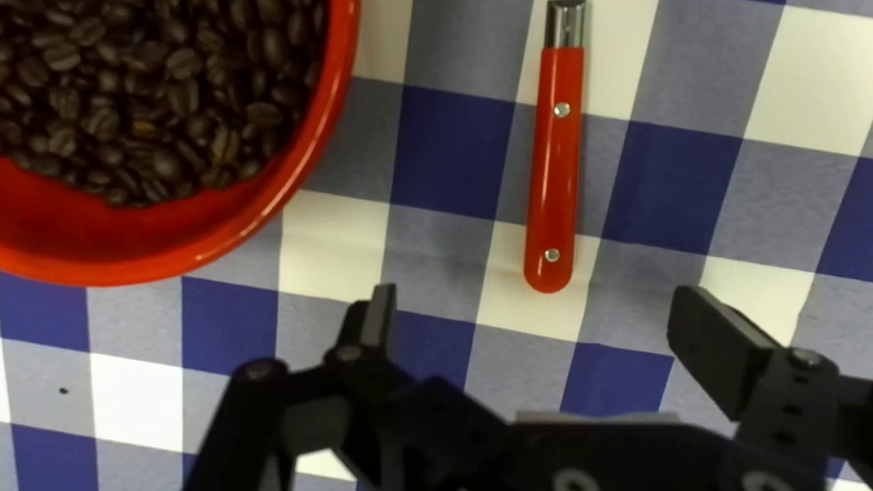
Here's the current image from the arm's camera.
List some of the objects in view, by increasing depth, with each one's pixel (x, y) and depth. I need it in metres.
- brown coffee bean: [298, 23]; 0.141 m
- brown coffee bean: [276, 48]; 0.144 m
- brown coffee bean: [262, 114]; 0.152 m
- brown coffee bean: [185, 63]; 0.155 m
- brown coffee bean: [182, 98]; 0.156 m
- brown coffee bean: [251, 167]; 0.160 m
- red bowl: [50, 232]; 0.162 m
- brown coffee bean: [167, 165]; 0.163 m
- brown coffee bean: [32, 71]; 0.163 m
- brown coffee bean: [104, 123]; 0.163 m
- brown coffee bean: [64, 56]; 0.165 m
- brown coffee bean: [89, 31]; 0.166 m
- brown coffee bean: [109, 81]; 0.166 m
- brown coffee bean: [63, 143]; 0.166 m
- brown coffee bean: [111, 155]; 0.167 m
- red handled utensil: [553, 197]; 0.172 m
- checkered tablecloth: [728, 145]; 0.174 m

